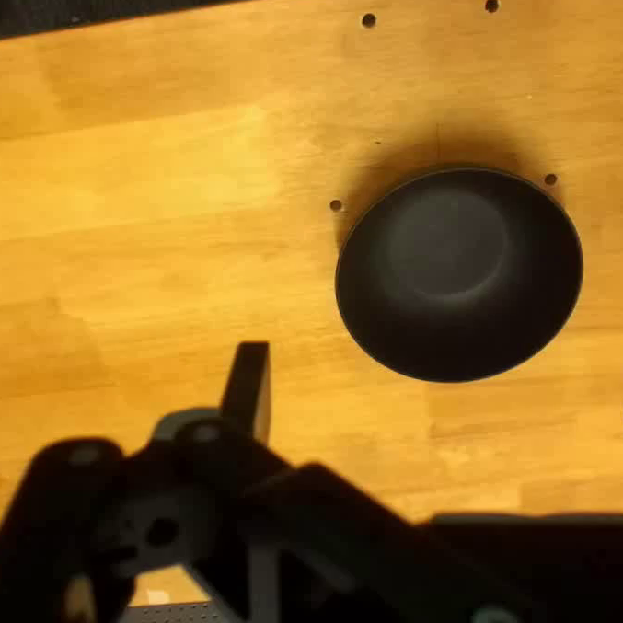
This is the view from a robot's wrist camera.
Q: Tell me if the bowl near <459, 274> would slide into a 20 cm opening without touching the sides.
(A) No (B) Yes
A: (B)
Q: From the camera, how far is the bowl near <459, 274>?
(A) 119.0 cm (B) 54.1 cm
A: (B)
